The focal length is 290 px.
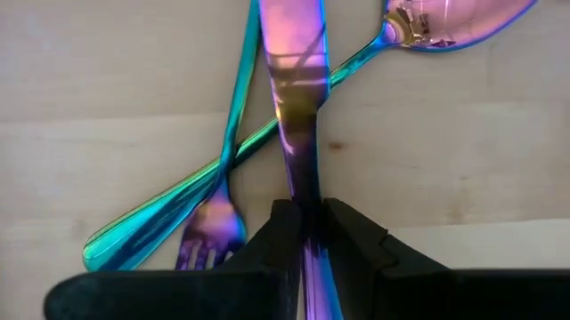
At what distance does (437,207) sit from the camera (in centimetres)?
10.9

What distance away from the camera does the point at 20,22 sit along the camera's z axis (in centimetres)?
9.7

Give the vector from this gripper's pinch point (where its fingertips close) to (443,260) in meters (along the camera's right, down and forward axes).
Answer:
(0.050, 0.019, 0.001)

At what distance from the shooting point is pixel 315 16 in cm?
8.7

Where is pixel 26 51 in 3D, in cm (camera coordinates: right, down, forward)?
(-9.0, -3.8, 9.8)

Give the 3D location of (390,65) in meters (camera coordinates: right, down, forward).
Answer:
(0.037, -0.035, 0.103)

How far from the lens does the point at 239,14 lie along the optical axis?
99 mm

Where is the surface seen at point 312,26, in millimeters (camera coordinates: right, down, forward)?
(8, -42, 87)

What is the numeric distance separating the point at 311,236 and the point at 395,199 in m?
0.035

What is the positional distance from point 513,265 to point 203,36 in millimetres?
146

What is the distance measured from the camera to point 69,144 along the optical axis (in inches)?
4.00

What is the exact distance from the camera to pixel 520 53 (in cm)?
10.4

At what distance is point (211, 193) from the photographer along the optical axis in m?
0.102

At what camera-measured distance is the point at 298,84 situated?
9.0 centimetres

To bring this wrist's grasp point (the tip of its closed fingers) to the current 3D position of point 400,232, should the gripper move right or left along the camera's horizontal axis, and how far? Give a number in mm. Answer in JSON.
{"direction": "right", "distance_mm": 33}

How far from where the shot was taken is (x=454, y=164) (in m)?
0.107

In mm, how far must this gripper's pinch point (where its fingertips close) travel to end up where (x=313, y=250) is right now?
15

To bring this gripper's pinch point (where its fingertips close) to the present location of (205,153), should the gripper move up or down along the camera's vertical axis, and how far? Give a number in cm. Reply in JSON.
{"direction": "up", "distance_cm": 2.2}

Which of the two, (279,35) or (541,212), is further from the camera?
(541,212)

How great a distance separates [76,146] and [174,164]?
0.115 ft

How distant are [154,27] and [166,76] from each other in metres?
0.017

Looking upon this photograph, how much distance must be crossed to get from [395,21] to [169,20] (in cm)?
7.7

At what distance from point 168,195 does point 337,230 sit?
60mm
